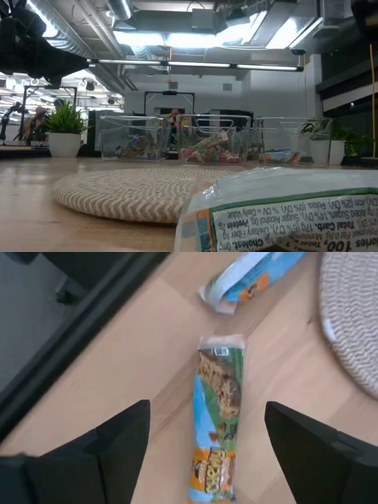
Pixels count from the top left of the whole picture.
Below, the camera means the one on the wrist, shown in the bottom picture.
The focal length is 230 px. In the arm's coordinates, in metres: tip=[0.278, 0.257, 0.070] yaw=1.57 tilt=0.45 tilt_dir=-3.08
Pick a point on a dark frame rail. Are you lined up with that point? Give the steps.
Dark frame rail: pixel (68, 343)
Spot straight below the gripper: (204, 410)
Offset right in the image ≈ -0.112 m
Offset up in the image ≈ 0.054 m
Image right, in the arm's axes = (cos(yaw), sin(yaw)) = (cos(1.57), sin(1.57)) = (0.001, 1.000)
Image up, in the arm's axes = (-sin(yaw), cos(yaw)) = (-1.000, 0.001)
Move = offset right * image right + offset up * image up = -0.112 * (0.001, 1.000) + 0.054 * (-1.000, 0.001) = (-0.054, -0.112) m
Target = tip + move = (0.278, 0.257) + (-0.054, -0.112) = (0.224, 0.145) m
Length of the move = sqrt((-0.054)^2 + (-0.112)^2) = 0.124 m
Lined up (within 0.02 m)? 0.124 >= 0.02, so no
